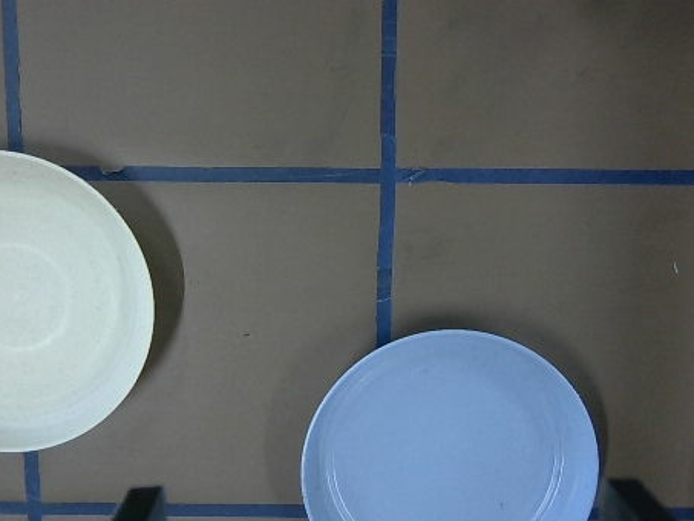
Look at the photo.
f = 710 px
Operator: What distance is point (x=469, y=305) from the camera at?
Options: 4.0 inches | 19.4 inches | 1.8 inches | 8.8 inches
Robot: 19.4 inches
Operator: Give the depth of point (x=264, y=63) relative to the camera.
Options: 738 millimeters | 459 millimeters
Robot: 459 millimeters
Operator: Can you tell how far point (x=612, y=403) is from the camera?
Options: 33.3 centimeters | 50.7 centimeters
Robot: 50.7 centimeters
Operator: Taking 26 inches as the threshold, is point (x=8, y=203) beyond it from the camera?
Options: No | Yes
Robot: No
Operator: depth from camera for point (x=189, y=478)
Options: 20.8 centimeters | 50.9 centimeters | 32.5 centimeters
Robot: 50.9 centimeters
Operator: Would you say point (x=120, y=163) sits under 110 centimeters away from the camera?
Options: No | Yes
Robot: Yes
